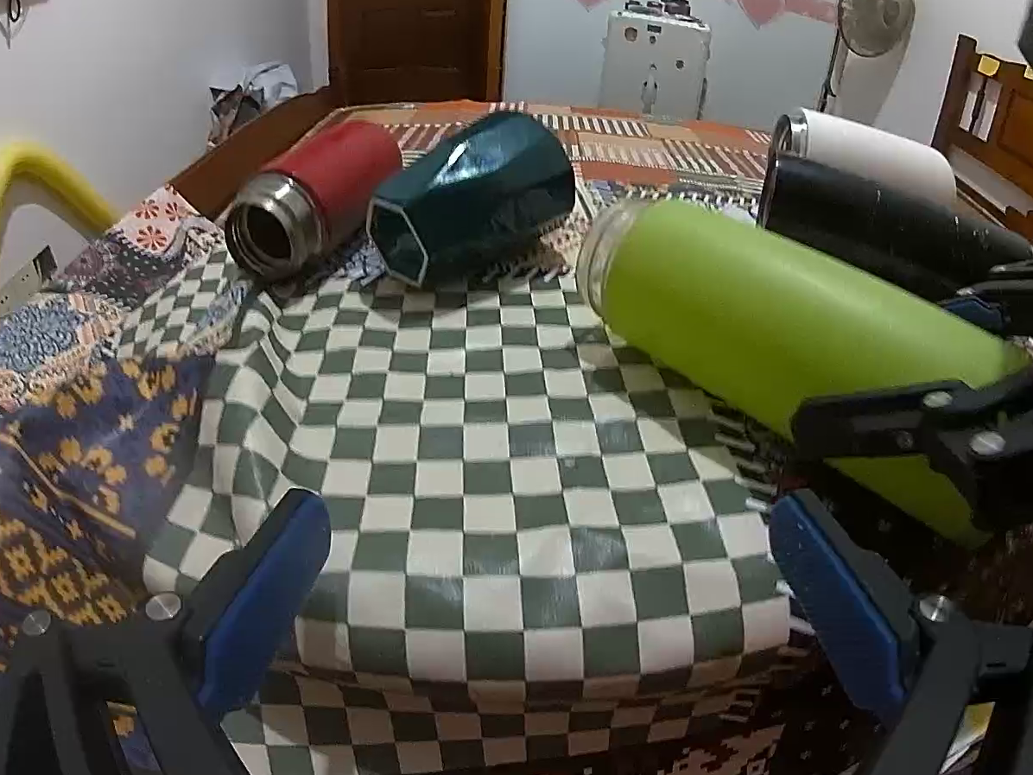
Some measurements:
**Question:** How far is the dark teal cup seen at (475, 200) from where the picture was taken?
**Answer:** 22.1 cm.

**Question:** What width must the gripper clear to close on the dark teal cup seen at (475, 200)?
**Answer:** 6.1 cm, roughly.

